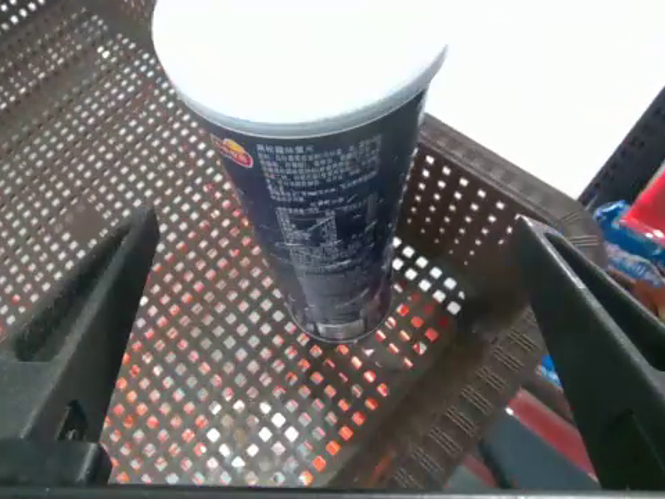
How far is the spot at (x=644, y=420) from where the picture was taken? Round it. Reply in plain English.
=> Somewhere near 8 centimetres.
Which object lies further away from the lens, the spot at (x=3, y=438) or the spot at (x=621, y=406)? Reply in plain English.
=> The farther one is the spot at (x=621, y=406).
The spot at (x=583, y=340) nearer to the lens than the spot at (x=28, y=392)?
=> nope
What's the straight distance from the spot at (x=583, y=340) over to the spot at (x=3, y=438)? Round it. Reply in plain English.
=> Best guess: 11 centimetres.
